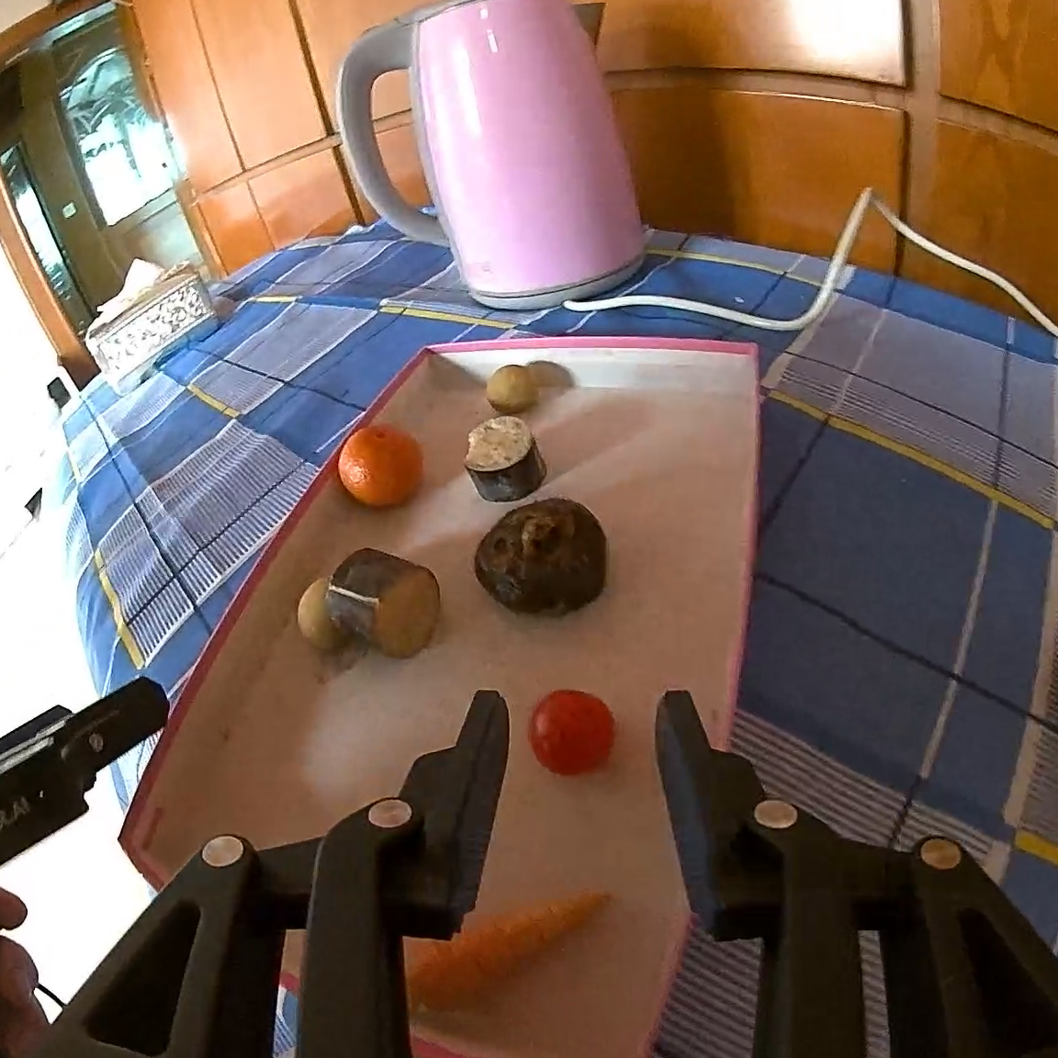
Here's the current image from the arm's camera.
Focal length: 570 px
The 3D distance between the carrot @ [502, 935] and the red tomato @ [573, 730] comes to 0.06 m.
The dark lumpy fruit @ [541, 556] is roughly 0.05 m across.
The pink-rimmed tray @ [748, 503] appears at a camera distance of 0.19 m.
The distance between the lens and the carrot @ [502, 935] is 0.12 m.
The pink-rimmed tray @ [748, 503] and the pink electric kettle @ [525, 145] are 0.28 m apart.
